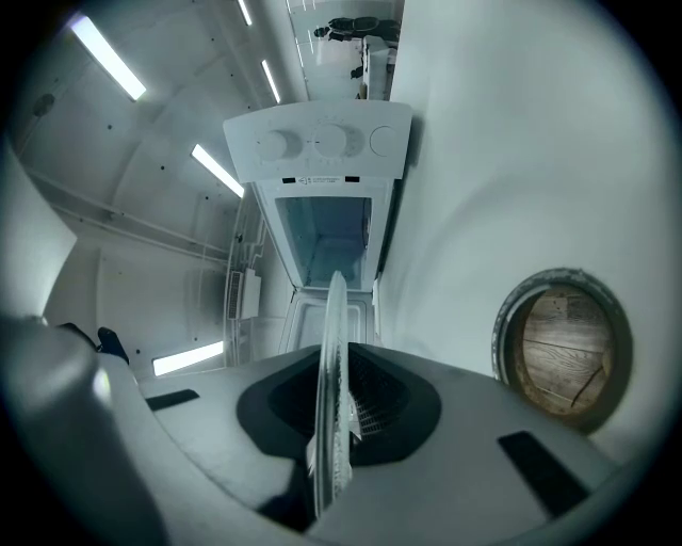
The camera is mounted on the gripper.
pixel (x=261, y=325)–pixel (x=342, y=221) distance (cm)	348.5
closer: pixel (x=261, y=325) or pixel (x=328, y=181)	pixel (x=328, y=181)
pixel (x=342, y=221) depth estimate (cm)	58.0
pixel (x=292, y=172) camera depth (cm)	19.5
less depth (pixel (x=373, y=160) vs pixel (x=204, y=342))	pixel (x=373, y=160)
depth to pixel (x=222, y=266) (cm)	269.6
